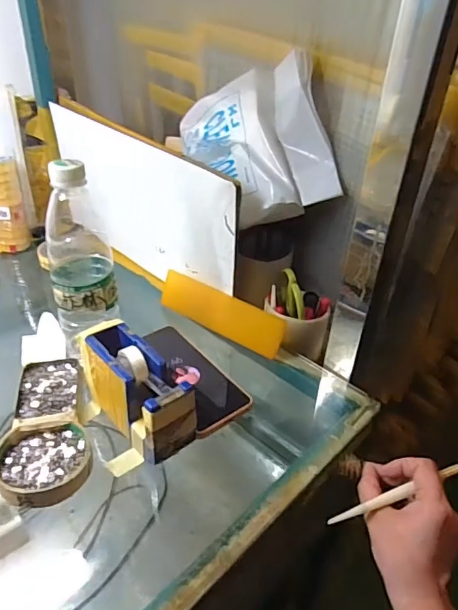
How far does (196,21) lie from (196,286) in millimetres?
388

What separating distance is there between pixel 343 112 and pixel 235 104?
135mm

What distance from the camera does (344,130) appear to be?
20.39 inches

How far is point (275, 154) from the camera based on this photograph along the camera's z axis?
547mm

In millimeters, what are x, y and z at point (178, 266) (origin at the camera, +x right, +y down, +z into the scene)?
(-71, -54, 650)

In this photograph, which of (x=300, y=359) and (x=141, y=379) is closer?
(x=141, y=379)

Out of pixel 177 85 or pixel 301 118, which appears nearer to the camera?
pixel 301 118

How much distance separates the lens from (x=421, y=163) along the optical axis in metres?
0.411

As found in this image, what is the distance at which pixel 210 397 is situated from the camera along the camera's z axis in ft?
2.233

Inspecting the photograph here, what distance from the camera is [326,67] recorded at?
51.6cm

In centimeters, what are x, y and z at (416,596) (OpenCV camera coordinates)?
(14.5, 22.6, 35.7)

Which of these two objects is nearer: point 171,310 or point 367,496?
point 367,496

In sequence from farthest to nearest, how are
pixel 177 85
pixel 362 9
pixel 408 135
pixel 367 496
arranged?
pixel 177 85 → pixel 362 9 → pixel 367 496 → pixel 408 135

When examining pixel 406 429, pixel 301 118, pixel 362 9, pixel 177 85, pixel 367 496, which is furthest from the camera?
pixel 406 429

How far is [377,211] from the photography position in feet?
1.387

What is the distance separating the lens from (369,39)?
467mm

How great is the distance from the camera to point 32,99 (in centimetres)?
74.8

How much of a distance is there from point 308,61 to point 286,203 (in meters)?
0.153

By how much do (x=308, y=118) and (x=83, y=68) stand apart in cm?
61.9

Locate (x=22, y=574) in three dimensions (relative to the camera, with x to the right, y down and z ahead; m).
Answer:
(-0.224, 0.292, 0.501)

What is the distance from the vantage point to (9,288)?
815mm

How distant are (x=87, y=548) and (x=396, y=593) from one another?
344 millimetres

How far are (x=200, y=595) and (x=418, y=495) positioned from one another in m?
0.196
